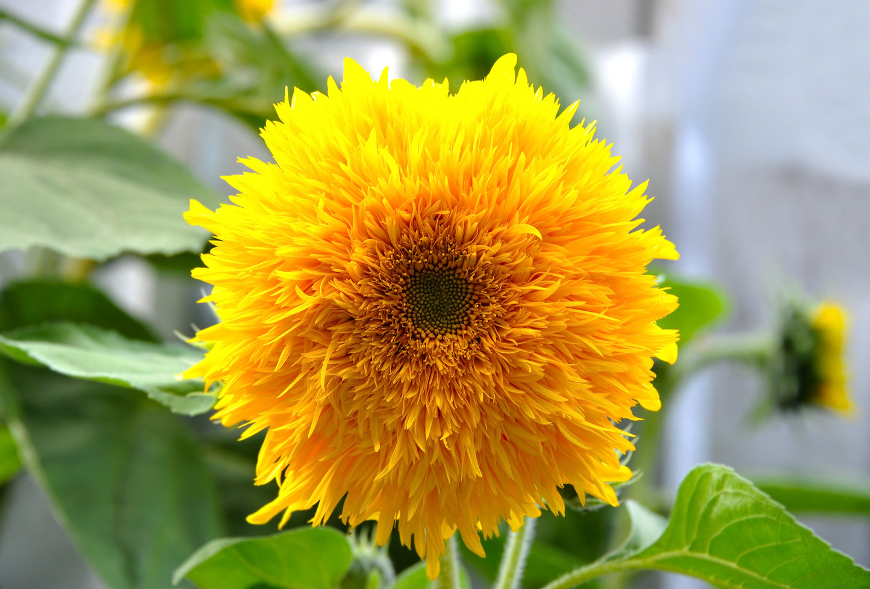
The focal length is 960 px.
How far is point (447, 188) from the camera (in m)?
0.25
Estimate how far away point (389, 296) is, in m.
0.26
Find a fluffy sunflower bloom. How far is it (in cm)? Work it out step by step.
Pixel: (433, 307)
Edge pixels: (355, 64), (481, 555)
Span in pixels = √((481 - 355)² + (555 - 64)²) = 507 px
Real span ≈ 13.3 cm
Distance = focal length × real span / span in pixels = 960 × 13.3 / 507 = 25.2 cm
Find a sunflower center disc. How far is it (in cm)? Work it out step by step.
Pixel: (438, 300)
Edge pixels: (416, 271), (459, 329)
Span in pixels = √((459 - 416)² + (329 - 271)²) = 72 px
Real span ≈ 1.9 cm
Distance = focal length × real span / span in pixels = 960 × 1.9 / 72 = 25.3 cm
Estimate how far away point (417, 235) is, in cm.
25.7
